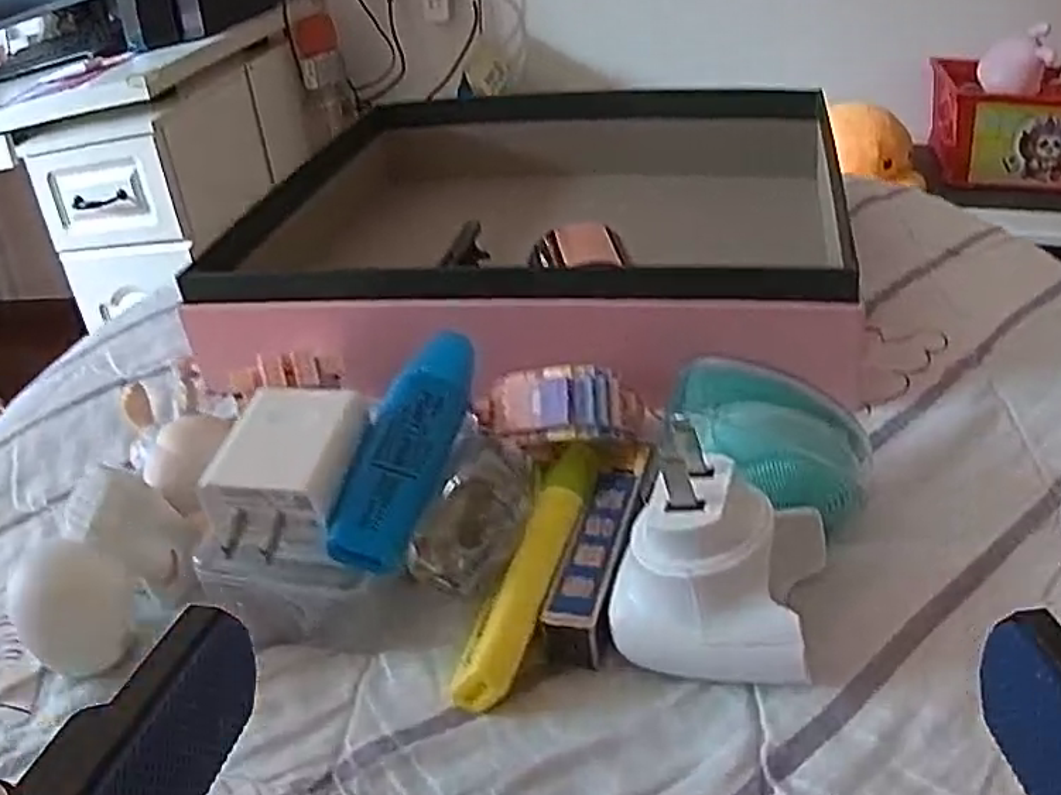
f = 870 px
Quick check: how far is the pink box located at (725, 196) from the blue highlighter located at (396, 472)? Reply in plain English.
From the pink box located at (725, 196) to the blue highlighter located at (396, 472) it is 299 millimetres.
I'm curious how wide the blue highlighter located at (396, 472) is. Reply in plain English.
The blue highlighter located at (396, 472) is roughly 27 millimetres across.
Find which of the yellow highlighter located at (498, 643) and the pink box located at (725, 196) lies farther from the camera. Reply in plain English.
Between the yellow highlighter located at (498, 643) and the pink box located at (725, 196), the one lying at greater depth is the pink box.
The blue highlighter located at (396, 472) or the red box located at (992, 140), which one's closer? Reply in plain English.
Comparing the red box located at (992, 140) and the blue highlighter located at (396, 472), the smaller distance from the camera belongs to the blue highlighter.
